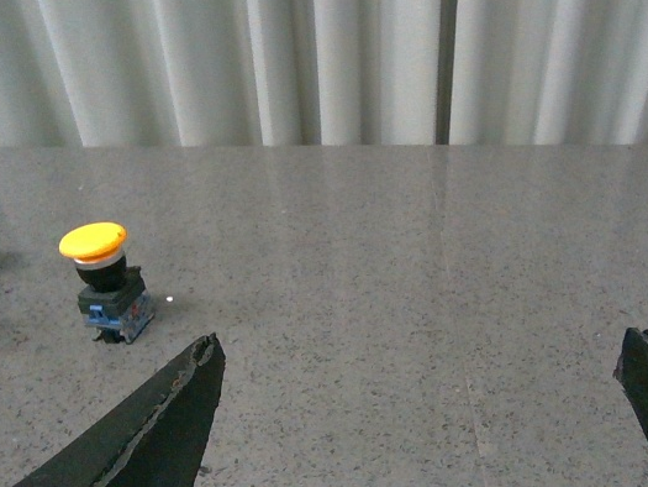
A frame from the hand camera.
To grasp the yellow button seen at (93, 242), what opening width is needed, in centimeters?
3.7
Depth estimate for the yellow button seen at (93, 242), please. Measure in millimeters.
300
